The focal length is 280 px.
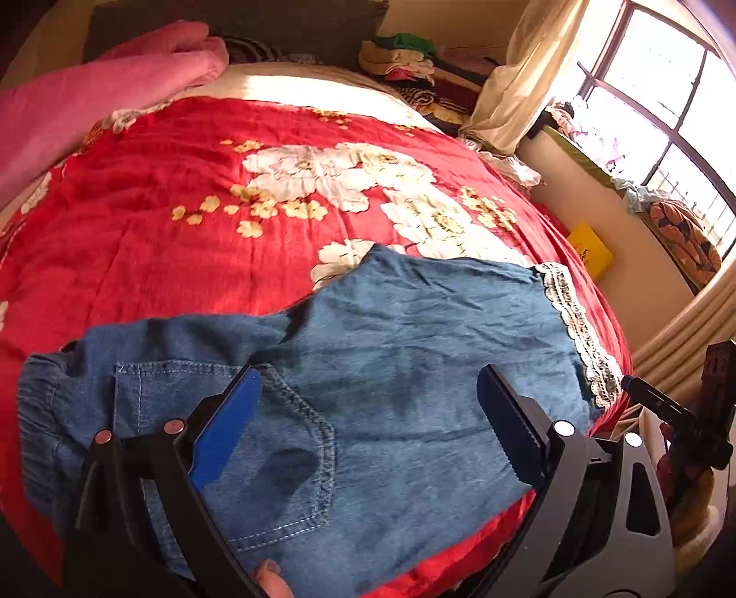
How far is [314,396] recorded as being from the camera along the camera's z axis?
0.14m

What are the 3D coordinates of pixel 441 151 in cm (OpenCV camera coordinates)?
(16.3, -31.2, 55.0)

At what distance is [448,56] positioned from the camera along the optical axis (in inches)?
51.35

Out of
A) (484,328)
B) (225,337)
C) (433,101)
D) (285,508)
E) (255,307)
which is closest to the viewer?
(285,508)

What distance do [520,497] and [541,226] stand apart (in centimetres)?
45.2

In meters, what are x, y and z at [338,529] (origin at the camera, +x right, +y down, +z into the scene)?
(-0.015, 0.120, 0.108)

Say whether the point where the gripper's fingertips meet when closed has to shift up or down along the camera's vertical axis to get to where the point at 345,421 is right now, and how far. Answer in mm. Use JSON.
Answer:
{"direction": "down", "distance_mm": 33}

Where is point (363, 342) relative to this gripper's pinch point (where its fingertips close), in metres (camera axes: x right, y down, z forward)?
(-0.002, -0.006, 0.038)

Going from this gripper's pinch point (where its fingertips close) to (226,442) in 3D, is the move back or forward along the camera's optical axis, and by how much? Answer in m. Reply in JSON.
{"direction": "back", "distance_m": 0.056}

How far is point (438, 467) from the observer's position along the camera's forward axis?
14.5 centimetres

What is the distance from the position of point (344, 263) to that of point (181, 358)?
0.490 ft

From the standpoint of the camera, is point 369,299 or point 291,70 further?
point 291,70

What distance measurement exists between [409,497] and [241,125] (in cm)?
49.9

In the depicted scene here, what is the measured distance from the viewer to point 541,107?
1.25 metres

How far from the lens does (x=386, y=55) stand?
4.134 feet

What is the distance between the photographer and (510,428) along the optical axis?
7.8 centimetres

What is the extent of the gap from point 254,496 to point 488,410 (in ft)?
0.36

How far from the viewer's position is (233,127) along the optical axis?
0.35m

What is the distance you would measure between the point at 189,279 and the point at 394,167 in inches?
12.91

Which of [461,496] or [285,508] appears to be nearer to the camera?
[285,508]

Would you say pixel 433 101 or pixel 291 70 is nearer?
pixel 291 70

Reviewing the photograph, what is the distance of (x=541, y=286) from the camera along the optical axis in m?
0.30

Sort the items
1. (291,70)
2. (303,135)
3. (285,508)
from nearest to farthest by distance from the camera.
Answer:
1. (285,508)
2. (303,135)
3. (291,70)

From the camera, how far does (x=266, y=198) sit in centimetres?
25.6

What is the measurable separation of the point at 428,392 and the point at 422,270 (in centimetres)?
10.0

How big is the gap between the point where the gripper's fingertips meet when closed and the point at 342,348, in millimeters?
31

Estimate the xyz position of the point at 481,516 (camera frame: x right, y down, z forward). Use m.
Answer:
(0.074, 0.144, 0.130)
